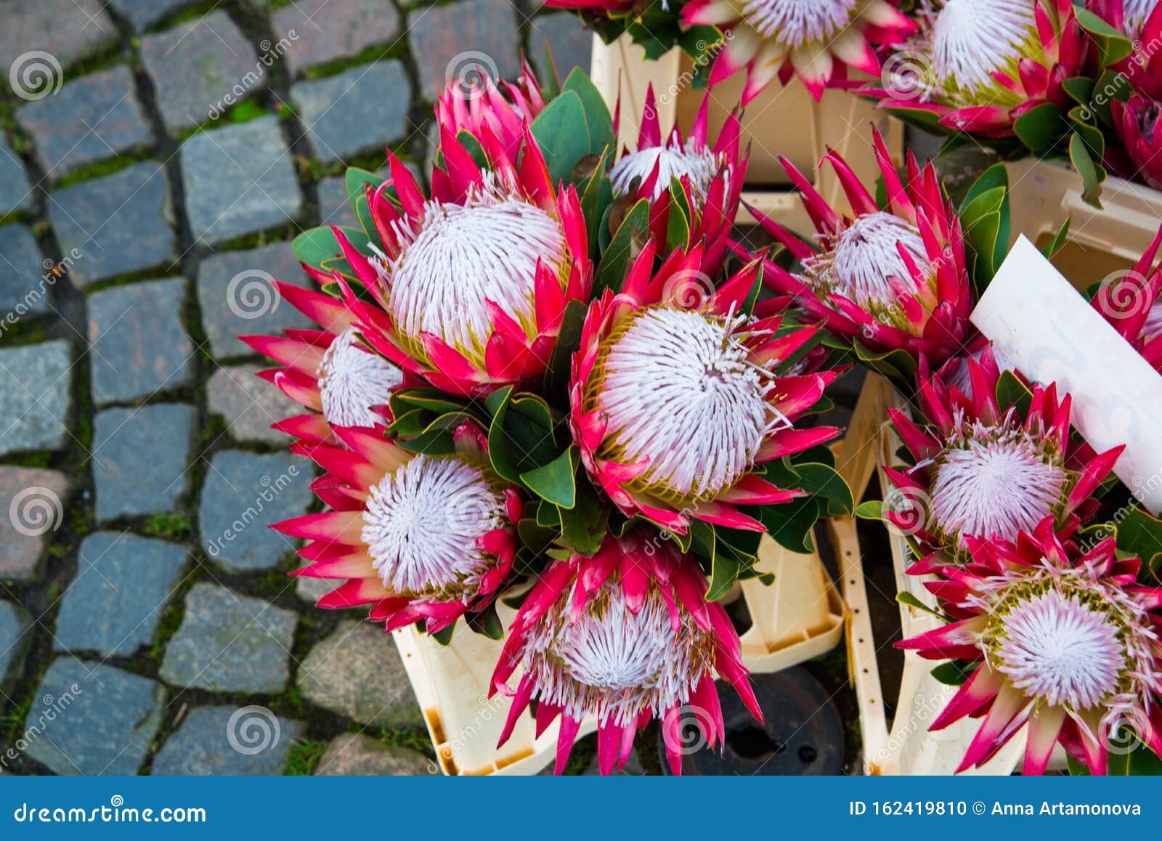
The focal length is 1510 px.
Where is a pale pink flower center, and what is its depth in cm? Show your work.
Pixel: (1061, 651)
Edges: (1002, 623), (1118, 678)
Size in the image = sqrt((1118 - 1002)^2 + (678 - 623)^2) = 128 px
True size: about 6.7 cm
Distance from the camera = focal length * true size / size in the image = 1510 * 6.7 / 128 = 79.0 cm
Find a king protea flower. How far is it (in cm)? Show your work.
Pixel: (688, 397)
Edges: (646, 246), (725, 525)
Size in the image = sqrt((725 - 646)^2 + (525 - 246)^2) = 290 px
True size: about 15.3 cm
Distance from the camera = focal length * true size / size in the image = 1510 * 15.3 / 290 = 79.7 cm
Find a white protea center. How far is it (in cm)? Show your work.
Pixel: (683, 401)
Edges: (638, 313), (726, 486)
Size in the image = sqrt((726 - 638)^2 + (486 - 313)^2) = 194 px
True size: about 10.2 cm
Distance from the camera = focal length * true size / size in the image = 1510 * 10.2 / 194 = 79.4 cm
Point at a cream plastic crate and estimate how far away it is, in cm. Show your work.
Pixel: (473, 660)
Edges: (424, 716), (839, 597)
Size in the image = sqrt((839 - 424)^2 + (716 - 597)^2) = 432 px
True size: about 31.6 cm
Distance from the camera = focal length * true size / size in the image = 1510 * 31.6 / 432 = 110.5 cm
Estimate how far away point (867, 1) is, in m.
0.960
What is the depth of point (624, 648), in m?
0.824
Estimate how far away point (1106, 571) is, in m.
0.781
